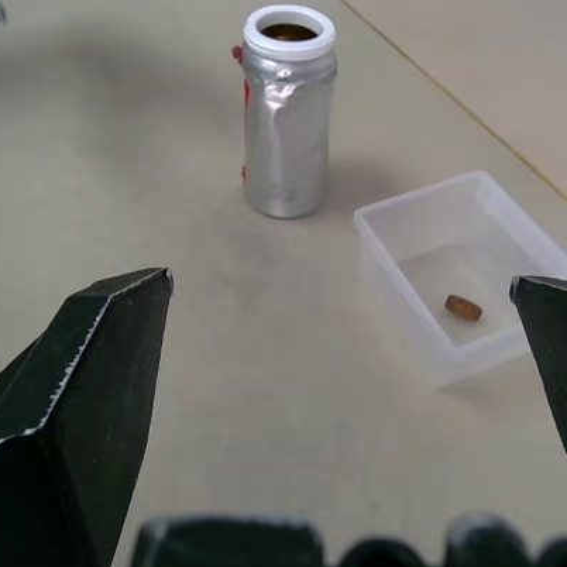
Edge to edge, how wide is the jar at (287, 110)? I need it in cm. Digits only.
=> 4.4
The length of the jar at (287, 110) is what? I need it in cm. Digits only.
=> 11.2
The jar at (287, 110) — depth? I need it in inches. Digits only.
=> 10.9
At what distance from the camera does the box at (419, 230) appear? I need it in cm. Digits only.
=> 29.5
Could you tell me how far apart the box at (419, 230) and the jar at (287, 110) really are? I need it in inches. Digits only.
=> 3.7
